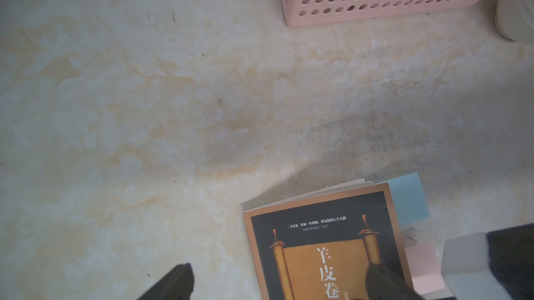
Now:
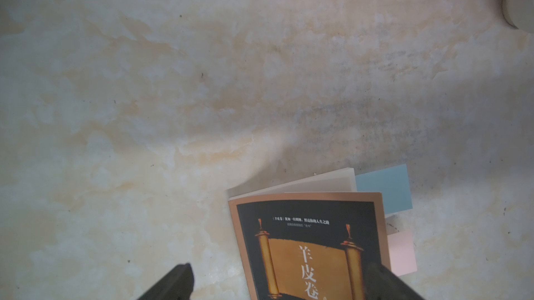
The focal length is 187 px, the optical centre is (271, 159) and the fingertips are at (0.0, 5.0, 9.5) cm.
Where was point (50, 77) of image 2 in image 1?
[96, 110]
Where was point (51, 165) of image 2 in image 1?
[89, 183]
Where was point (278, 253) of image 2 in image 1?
[295, 261]
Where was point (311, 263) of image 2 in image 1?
[330, 262]
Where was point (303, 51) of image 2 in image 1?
[309, 75]
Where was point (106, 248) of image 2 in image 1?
[129, 261]
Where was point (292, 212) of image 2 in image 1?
[307, 217]
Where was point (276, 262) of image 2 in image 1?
[292, 271]
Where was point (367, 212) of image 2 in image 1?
[379, 201]
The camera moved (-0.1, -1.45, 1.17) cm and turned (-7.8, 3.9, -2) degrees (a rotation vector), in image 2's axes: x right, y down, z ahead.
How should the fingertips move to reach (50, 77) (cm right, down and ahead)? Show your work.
Same point in image 1: (96, 110)
Lens distortion: small
Corrected for the turn = (96, 110) rotated by (7.8, -3.9, 2) degrees = (63, 70)
Disparity in x = 63 - 50 = 13 px
Pixels from centre = 63 - 271 = -208 px
Depth = (focal length * move right - pixels from centre * move ahead) / disparity = (187 * (-0.1) - (-208) * 1.17) / 13 = (-18.7 - (-243.36)) / 13 = 224.66 / 13 = 17.3 cm
Right of the camera ~ -20.4 cm
Down from the camera ~ -7.1 cm
Offset = (right, down, depth) - fingertips = (-20.4, -7.1, 17.3) - (0.0, 5.0, 9.5) = (-20.4, -12.1, 7.8) cm
If I closed now, would that point be between the fingertips? no
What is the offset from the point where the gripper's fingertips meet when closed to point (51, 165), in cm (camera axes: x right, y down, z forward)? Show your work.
Same point in image 1: (89, 183)
Lens distortion: small, but non-square pixels can throw off triangulation
Depth ~ 17.7 cm
Right of the camera ~ -20.8 cm
Down from the camera ~ 0.4 cm
Offset = (right, down, depth) - fingertips = (-20.8, 0.4, 17.7) - (0.0, 5.0, 9.5) = (-20.8, -4.6, 8.2) cm
If I closed now, would that point be between the fingertips? no
